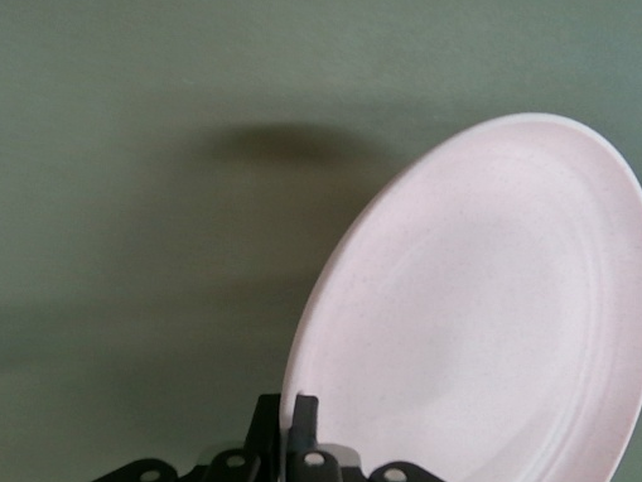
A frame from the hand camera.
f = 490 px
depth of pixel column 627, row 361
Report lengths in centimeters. Roughly 21.5 cm.
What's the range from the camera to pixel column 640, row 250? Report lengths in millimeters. Estimated at 204 mm.
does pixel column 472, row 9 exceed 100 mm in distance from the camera Yes.
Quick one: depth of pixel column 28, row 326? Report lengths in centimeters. It's about 22.4 cm away.
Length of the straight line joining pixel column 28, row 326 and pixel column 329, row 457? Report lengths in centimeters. Estimated: 17.5 cm.
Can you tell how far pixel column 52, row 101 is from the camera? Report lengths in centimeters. Roughly 20.5 cm from the viewpoint.
